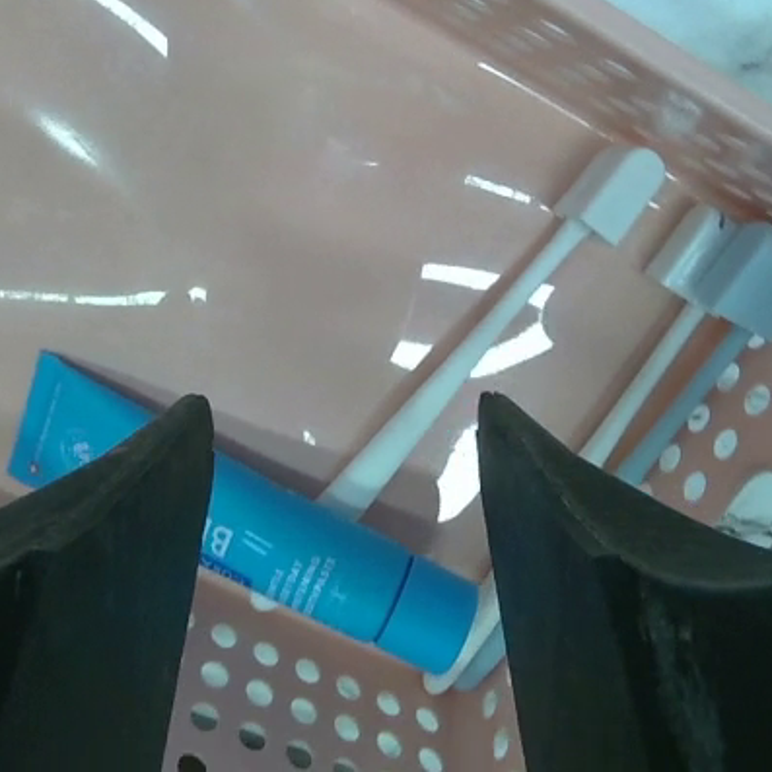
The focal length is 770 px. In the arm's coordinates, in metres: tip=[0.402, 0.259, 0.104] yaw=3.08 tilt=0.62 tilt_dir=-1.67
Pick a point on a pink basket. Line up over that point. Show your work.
Pink basket: at (203, 115)
Where the gripper would land: (350, 306)
Error right in the image ~ -0.041 m
Error up in the image ~ 0.057 m
Image right, in the arm's axes = (cos(yaw), sin(yaw)) = (cos(3.08), sin(3.08)) = (-0.998, 0.062)
Image up, in the arm's axes = (-sin(yaw), cos(yaw)) = (-0.062, -0.998)
Move = error right * image right + error up * image up = -0.041 * (-0.998, 0.062) + 0.057 * (-0.062, -0.998) = (0.037, -0.059) m
Goal = tip + move = (0.402, 0.259) + (0.037, -0.059) = (0.439, 0.200) m
Distance to move = sqrt(0.037**2 + (-0.059)**2) = 0.070 m
Lined up before moving (within 0.02 m)? 0.070 >= 0.02, so no
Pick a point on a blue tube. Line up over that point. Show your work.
Blue tube: at (273, 539)
Where the gripper would land: (350, 306)
Error right in the image ~ -0.023 m
Error up in the image ~ -0.062 m
Image right, in the arm's axes = (cos(yaw), sin(yaw)) = (cos(3.08), sin(3.08)) = (-0.998, 0.062)
Image up, in the arm's axes = (-sin(yaw), cos(yaw)) = (-0.062, -0.998)
Move = error right * image right + error up * image up = -0.023 * (-0.998, 0.062) + (-0.062) * (-0.062, -0.998) = (0.027, 0.060) m
Goal = tip + move = (0.402, 0.259) + (0.027, 0.060) = (0.429, 0.319) m
Distance to move = sqrt(0.027**2 + 0.060**2) = 0.066 m
Lined up before moving (within 0.02 m)? 0.066 >= 0.02, so no
